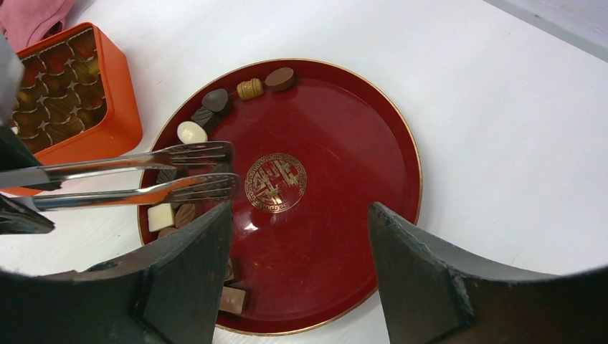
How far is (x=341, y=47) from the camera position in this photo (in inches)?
15.81

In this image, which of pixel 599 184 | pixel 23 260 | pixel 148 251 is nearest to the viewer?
pixel 148 251

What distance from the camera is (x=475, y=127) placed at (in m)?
0.333

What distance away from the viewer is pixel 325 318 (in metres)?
0.270

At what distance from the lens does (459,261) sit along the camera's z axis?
7.7 cm

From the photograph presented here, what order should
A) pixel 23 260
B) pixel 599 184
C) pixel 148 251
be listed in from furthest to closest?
1. pixel 23 260
2. pixel 599 184
3. pixel 148 251

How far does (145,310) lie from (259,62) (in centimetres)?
35.4

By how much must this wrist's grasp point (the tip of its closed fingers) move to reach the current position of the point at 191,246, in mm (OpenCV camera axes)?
(-32, 5, -57)

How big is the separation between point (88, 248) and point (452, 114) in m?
0.442

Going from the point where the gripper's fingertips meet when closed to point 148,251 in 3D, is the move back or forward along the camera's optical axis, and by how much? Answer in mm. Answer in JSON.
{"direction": "back", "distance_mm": 63}

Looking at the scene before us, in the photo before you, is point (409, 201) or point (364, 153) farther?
point (364, 153)

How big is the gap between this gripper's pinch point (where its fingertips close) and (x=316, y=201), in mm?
177

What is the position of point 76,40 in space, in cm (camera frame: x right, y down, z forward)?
(-31.2, -18.3, 42.3)

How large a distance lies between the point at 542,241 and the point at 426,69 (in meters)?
0.219

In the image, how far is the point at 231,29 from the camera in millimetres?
447

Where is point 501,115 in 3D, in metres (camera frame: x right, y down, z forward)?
(0.216, -0.063, 0.333)

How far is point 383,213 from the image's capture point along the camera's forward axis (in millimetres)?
124

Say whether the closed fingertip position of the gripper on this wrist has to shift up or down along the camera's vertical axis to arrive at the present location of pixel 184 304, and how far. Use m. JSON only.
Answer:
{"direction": "down", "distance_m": 0.021}

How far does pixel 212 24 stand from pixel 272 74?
0.157m

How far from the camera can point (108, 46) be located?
41.7cm

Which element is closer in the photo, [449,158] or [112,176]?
[449,158]

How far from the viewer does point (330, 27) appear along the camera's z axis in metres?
0.417

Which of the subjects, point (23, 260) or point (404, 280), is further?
point (23, 260)

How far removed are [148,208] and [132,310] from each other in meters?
0.310

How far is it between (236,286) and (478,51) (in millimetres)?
381

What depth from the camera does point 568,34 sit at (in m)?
0.368

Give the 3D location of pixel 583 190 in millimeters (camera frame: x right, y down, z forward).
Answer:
(268, 16, 293)
